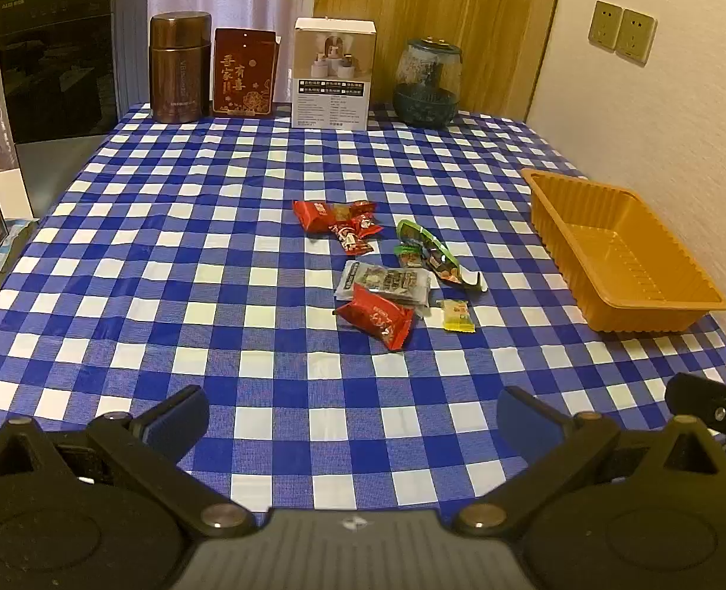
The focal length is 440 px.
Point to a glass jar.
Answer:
[426, 82]

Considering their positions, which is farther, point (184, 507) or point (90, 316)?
point (90, 316)

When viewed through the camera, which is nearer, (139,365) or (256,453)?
(256,453)

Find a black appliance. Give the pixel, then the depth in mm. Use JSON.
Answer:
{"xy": [59, 79], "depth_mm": 714}

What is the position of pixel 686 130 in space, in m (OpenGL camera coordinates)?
(0.477, 0.235, -0.483)

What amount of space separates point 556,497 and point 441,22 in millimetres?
887

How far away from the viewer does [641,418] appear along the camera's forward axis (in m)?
0.34

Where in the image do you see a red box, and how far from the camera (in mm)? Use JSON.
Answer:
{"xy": [244, 74], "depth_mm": 664}

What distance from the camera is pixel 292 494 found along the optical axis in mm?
264

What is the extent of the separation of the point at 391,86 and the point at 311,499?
783 mm

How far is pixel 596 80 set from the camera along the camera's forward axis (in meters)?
0.66

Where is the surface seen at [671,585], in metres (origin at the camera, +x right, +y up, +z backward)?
(0.041, -0.039, -0.038)

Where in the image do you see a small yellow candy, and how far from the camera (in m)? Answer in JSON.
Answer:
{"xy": [459, 315], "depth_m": 0.401}

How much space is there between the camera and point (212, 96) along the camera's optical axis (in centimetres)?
70.4

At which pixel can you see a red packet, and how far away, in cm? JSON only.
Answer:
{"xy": [377, 318], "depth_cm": 36.8}

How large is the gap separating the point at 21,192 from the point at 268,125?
2.468 feet

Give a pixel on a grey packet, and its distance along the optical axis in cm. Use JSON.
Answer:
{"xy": [385, 283], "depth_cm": 40.8}

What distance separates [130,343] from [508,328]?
343 mm

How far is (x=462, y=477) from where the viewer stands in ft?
0.94

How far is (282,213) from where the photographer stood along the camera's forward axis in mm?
514

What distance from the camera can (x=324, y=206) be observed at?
49.3cm

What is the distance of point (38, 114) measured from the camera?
2.459 ft

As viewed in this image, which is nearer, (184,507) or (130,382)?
(184,507)
